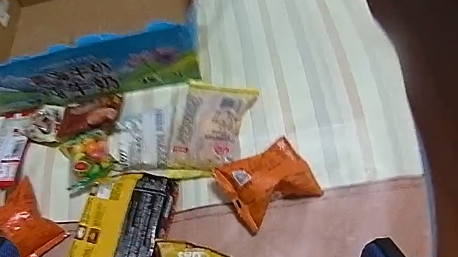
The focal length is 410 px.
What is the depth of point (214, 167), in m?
0.434
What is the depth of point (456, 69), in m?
1.411
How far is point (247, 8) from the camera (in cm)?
56.7
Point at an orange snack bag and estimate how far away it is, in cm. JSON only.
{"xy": [252, 180], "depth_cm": 39.2}
